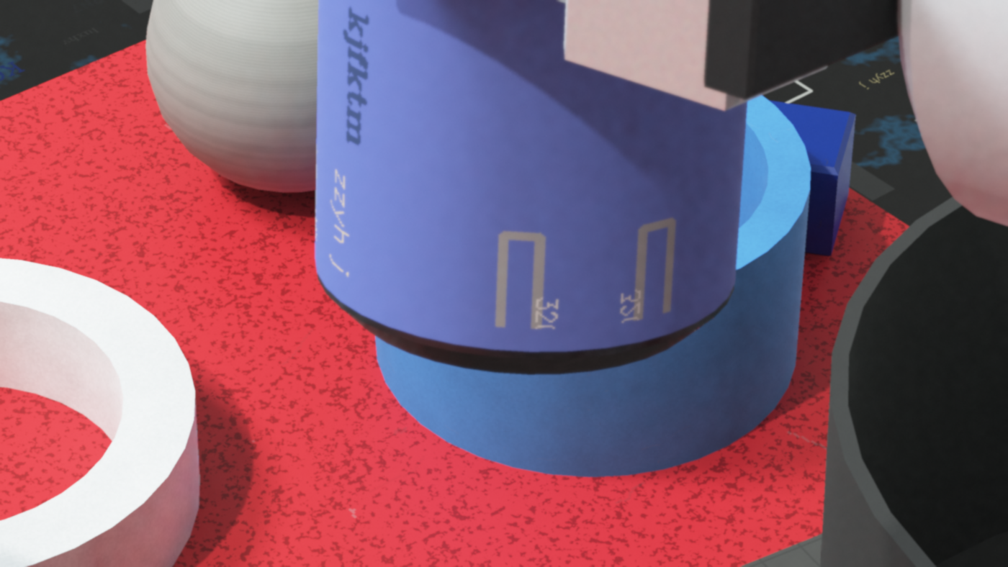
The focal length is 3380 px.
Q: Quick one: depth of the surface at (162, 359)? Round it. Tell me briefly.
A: About 71 cm.
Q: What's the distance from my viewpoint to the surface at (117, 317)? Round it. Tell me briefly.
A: 72 cm.
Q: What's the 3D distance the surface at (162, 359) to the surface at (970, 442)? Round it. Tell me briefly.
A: Straight line: 17 cm.
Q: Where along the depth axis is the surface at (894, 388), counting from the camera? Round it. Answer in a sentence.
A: It's roughly 64 cm from the lens.
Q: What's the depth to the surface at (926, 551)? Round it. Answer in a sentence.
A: The surface at (926, 551) sits about 68 cm away.
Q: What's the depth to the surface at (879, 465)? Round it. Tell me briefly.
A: Maybe 65 cm.
